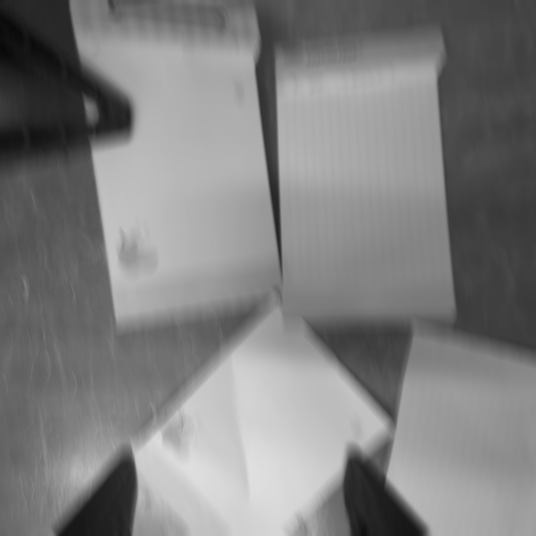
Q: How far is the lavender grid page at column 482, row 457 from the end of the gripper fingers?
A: ~15.4 centimetres
